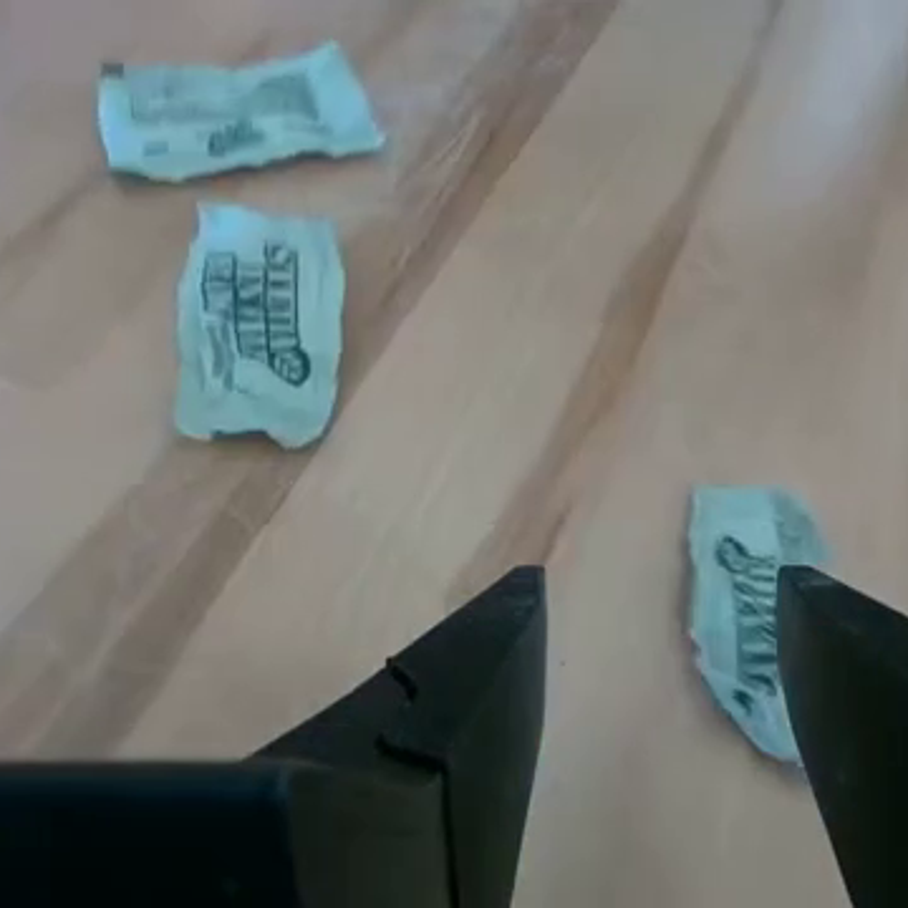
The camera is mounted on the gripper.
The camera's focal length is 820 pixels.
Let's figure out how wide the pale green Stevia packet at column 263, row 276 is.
The width across the pale green Stevia packet at column 263, row 276 works out to 2.9cm.

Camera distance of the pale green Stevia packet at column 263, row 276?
The distance from the camera to the pale green Stevia packet at column 263, row 276 is 16.2cm.

